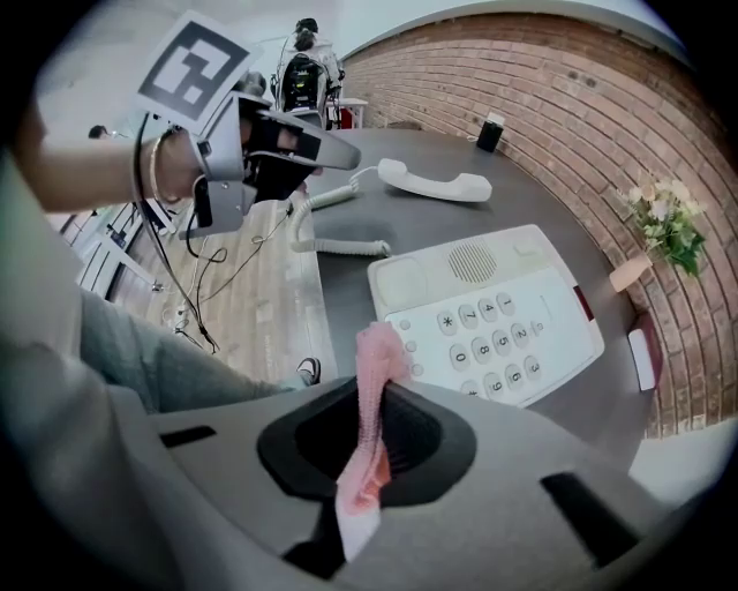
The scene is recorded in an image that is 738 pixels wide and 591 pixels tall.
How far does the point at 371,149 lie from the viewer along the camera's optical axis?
389 mm

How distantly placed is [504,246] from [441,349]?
0.418 feet

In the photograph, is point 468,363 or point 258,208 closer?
point 468,363

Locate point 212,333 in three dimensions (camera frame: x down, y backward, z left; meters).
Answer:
(0.273, -0.851, 0.986)

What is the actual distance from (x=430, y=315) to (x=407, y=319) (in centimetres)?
1.9

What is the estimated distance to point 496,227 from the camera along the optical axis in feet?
0.837

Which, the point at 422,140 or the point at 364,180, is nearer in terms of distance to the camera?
the point at 364,180

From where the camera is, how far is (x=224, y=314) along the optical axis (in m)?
0.915

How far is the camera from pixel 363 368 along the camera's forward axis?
0.301 feet

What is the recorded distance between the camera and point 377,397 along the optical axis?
8.8cm

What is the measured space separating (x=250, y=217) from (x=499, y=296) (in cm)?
185.8

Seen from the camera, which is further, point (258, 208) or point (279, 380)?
point (258, 208)

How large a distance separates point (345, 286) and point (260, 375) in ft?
3.043

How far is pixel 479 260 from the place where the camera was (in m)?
0.150

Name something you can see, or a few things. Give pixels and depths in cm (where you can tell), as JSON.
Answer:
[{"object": "coiled cord", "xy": [341, 245]}, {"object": "handset", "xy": [428, 185], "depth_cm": 26.8}, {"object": "desk phone", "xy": [490, 312], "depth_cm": 12.7}, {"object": "small pink cloth", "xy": [375, 358], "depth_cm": 9.2}]

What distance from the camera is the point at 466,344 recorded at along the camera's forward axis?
0.399 ft

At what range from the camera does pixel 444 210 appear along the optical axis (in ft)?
0.866

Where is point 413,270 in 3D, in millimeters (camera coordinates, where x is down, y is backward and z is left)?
(-18, -159, -40)
